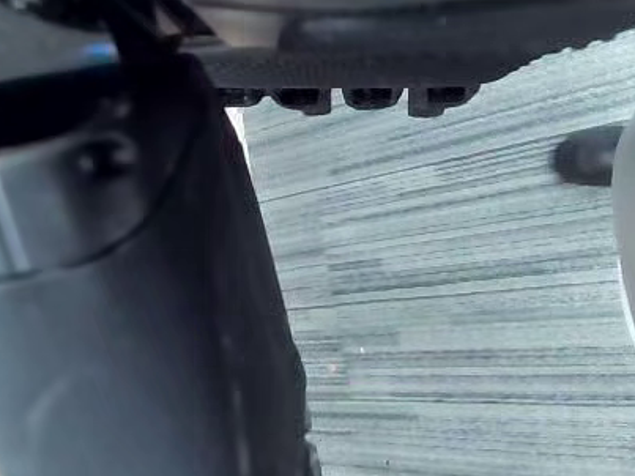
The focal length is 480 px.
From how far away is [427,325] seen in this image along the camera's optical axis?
688mm

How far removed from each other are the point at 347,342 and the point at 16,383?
733 mm

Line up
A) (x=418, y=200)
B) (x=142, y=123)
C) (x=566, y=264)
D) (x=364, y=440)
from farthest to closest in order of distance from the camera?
1. (x=364, y=440)
2. (x=418, y=200)
3. (x=566, y=264)
4. (x=142, y=123)

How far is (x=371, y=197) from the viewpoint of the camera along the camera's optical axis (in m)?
0.710

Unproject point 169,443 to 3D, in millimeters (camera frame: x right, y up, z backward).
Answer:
(-17, -23, -56)

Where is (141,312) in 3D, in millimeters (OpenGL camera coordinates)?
(-19, -8, -52)

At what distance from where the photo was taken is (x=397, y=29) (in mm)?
60

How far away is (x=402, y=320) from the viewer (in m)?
0.708

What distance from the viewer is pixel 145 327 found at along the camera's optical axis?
2.08 inches

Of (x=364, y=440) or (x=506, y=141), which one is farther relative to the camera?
(x=364, y=440)

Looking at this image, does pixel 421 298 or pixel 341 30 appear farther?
pixel 421 298

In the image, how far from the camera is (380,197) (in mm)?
702

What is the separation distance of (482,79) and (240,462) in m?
0.074

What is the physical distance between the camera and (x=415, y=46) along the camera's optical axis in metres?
0.066

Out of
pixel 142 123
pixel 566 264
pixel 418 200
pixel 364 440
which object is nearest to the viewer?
pixel 142 123

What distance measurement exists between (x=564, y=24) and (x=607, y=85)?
1.889 feet

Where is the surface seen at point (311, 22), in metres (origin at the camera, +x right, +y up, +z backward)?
(-0.001, 0.027, -0.058)

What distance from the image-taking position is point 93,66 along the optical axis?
0.051m

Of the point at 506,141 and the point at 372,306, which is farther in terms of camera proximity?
the point at 372,306

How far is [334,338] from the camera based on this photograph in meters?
0.776

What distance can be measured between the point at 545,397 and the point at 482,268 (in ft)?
0.557

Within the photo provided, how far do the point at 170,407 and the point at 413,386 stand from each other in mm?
701

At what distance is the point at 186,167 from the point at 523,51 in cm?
5.2
